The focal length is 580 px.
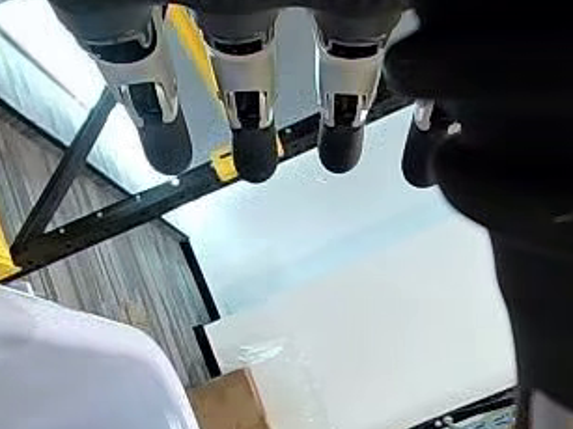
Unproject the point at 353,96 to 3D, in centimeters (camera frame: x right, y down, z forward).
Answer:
(1.9, -3.3, 17.1)

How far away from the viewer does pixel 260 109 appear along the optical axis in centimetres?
17.8

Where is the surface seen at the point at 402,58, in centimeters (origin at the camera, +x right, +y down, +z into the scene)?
(1.3, -1.7, 6.7)

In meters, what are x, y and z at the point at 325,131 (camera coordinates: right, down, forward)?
(0.013, -0.026, 0.194)

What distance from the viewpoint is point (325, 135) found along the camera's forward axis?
195mm

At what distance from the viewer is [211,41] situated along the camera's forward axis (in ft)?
0.492

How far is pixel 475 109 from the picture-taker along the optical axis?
0.200 ft

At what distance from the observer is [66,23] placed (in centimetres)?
10.6

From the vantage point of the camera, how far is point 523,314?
65mm

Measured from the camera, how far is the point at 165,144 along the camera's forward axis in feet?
0.581

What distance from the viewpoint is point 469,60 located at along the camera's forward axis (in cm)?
5.8

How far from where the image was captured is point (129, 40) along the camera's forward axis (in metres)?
0.127
